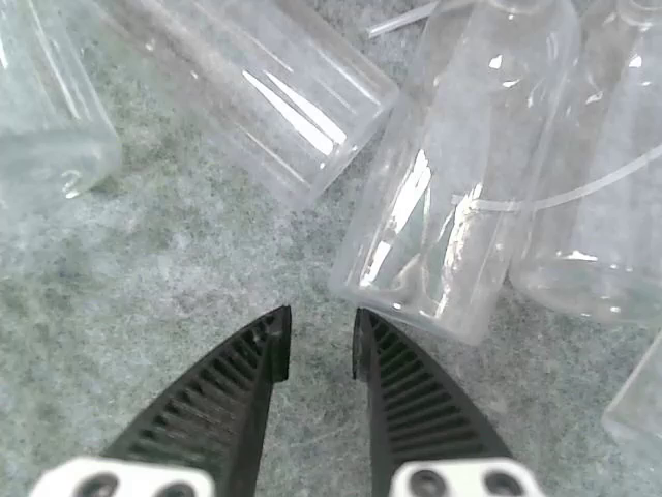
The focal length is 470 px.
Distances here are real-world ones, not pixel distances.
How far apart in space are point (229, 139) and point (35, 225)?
0.059 m

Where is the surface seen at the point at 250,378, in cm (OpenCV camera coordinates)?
(-1.9, 2.7, 9.8)

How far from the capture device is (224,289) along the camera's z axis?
0.137 m

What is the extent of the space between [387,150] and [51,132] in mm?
99

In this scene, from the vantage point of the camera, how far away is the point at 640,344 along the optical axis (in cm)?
15.1

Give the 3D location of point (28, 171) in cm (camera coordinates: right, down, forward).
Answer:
(-8.9, -2.2, 13.3)

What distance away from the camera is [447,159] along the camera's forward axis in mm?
148

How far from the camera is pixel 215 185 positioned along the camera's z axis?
0.455 ft

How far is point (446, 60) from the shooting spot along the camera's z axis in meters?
0.149

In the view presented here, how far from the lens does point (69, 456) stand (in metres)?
0.129

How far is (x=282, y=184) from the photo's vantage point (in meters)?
0.140

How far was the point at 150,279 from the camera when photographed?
0.443 feet

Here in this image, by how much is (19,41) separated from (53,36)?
0.010m

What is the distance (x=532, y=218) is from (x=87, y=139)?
137 mm
